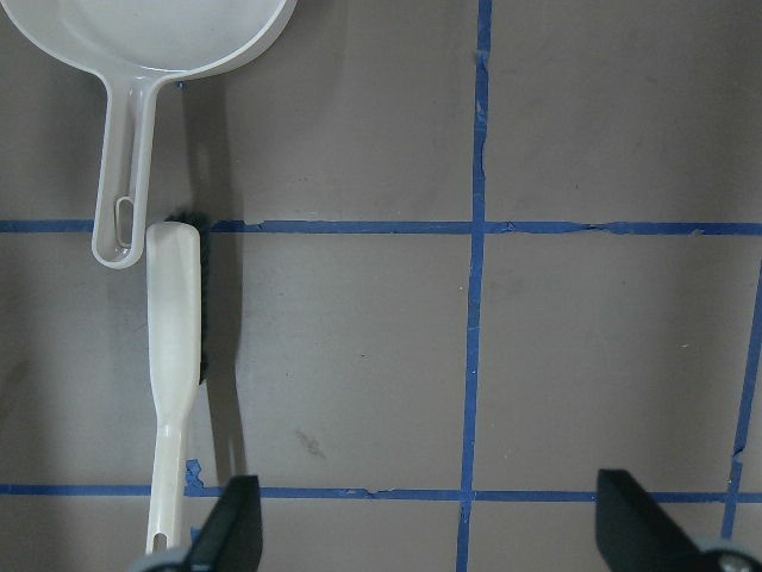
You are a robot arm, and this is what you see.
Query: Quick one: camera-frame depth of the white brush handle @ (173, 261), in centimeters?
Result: 40.5 centimeters, roughly.
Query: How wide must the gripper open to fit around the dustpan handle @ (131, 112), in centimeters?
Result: Around 2.9 centimeters, I'd say.
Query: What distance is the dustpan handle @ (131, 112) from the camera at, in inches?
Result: The depth is 14.8 inches.
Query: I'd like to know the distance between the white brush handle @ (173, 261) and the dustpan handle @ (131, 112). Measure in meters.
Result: Just about 0.106 meters.
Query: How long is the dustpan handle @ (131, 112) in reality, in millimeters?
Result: 132 millimeters end to end.
